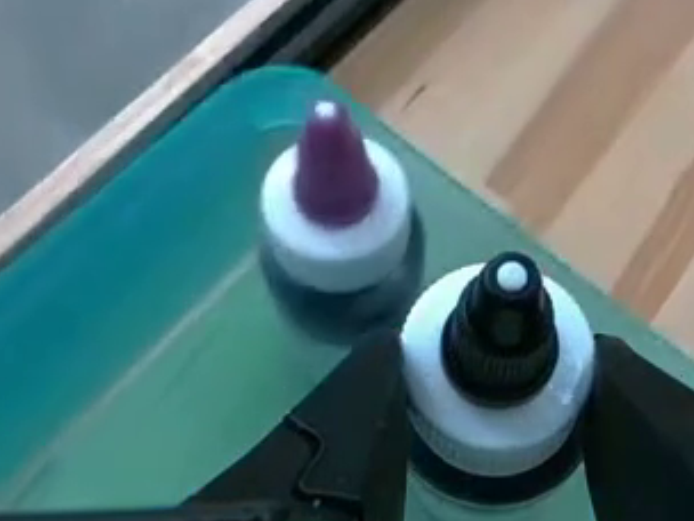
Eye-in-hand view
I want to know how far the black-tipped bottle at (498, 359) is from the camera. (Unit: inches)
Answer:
Roughly 3 inches.
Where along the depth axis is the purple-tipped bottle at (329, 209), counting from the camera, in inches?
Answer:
5 inches from the camera.
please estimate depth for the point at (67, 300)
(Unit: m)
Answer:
It's roughly 0.23 metres from the lens.
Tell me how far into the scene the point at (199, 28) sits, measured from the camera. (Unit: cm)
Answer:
Maybe 135 centimetres.
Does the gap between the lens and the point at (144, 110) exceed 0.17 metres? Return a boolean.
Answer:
true
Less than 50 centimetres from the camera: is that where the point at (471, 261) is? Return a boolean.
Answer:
true
